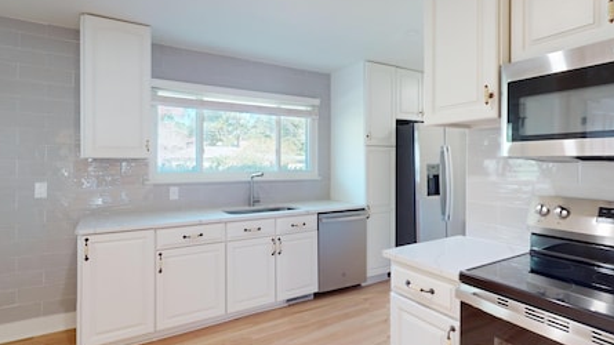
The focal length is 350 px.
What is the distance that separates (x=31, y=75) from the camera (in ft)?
8.81

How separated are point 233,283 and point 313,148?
1835mm

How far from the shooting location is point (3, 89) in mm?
2600

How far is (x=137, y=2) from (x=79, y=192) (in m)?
1.61

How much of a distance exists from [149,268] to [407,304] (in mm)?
1888

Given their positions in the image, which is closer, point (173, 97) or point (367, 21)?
point (367, 21)

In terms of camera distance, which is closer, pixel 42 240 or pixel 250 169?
pixel 42 240

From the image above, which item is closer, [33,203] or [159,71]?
[33,203]

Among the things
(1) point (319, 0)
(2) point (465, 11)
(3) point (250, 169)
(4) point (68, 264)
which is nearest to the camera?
(2) point (465, 11)

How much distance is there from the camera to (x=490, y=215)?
1912 mm

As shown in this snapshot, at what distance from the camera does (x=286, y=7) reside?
247cm

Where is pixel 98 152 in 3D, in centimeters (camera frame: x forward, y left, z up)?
(266, 161, 16)

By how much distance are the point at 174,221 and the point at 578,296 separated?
2.42m

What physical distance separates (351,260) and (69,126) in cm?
286

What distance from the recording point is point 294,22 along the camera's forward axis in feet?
8.98

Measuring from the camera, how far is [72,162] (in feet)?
9.35

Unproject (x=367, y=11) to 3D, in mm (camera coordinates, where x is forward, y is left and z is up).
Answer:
(2574, -442, 1188)

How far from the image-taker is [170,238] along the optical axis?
2662 millimetres

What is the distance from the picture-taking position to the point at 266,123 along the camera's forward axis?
152 inches

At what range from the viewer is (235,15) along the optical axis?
259 cm

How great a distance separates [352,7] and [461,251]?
179cm

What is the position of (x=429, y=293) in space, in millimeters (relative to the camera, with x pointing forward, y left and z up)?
(1520, -514, -507)

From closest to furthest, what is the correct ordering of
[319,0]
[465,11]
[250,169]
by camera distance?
[465,11], [319,0], [250,169]
